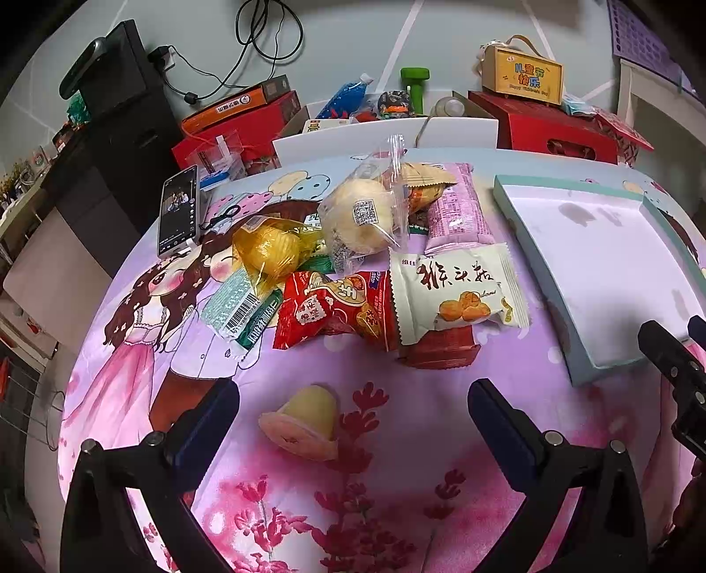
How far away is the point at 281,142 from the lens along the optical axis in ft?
1.35

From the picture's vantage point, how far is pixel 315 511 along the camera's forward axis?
0.12 m

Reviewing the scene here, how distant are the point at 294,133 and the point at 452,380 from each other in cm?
58.0

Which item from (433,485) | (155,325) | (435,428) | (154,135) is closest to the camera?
(433,485)

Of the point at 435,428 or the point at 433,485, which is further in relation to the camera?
the point at 435,428

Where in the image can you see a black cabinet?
[115, 132]

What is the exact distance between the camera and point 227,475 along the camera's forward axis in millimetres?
144

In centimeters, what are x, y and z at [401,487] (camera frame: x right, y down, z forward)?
(2.9, 10.6, 12.8)

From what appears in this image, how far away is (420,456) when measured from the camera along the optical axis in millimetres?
137

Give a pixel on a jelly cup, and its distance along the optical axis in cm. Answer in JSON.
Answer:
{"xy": [305, 423], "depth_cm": 13.4}

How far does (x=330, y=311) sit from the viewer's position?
165 mm

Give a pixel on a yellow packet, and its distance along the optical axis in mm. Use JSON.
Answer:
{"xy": [269, 251], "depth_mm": 189}

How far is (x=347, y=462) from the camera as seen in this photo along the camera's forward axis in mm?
143

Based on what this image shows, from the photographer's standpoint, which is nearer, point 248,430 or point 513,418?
point 513,418

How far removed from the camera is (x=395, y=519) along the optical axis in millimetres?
116

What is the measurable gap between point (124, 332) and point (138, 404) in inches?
4.38

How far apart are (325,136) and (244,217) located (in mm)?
212

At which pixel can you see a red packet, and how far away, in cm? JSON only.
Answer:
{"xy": [335, 308], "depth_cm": 16.2}

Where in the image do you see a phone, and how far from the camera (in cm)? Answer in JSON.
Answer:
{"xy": [178, 216], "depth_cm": 32.5}

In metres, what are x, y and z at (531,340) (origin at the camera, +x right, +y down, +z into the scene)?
(0.130, 0.027, 0.163)

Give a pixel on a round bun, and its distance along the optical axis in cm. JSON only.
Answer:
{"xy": [362, 216], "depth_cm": 15.9}

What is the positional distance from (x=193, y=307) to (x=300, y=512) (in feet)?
0.70

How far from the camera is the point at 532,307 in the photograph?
0.18 m
